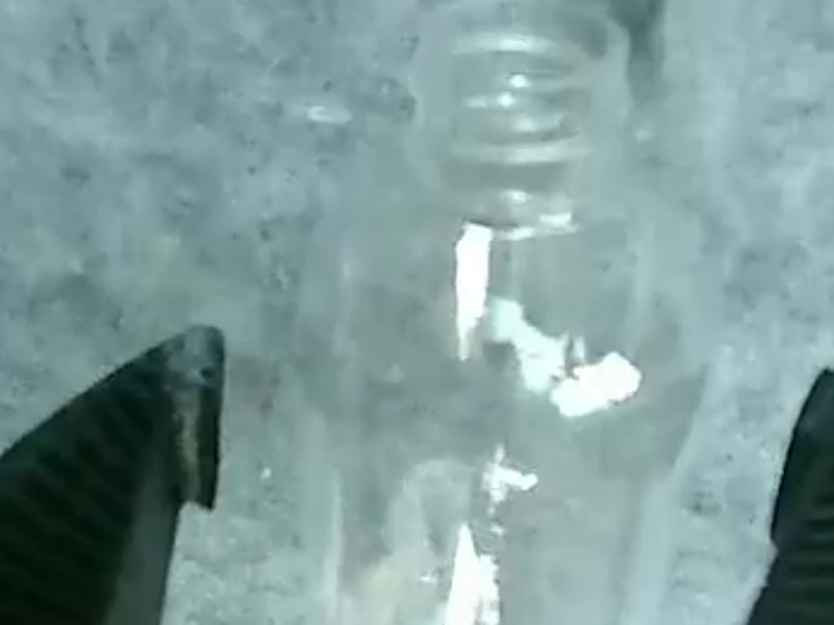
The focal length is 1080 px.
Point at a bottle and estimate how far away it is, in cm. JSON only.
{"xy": [496, 381], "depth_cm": 12.9}
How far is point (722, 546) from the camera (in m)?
0.148
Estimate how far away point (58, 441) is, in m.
0.103
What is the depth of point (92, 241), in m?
0.131
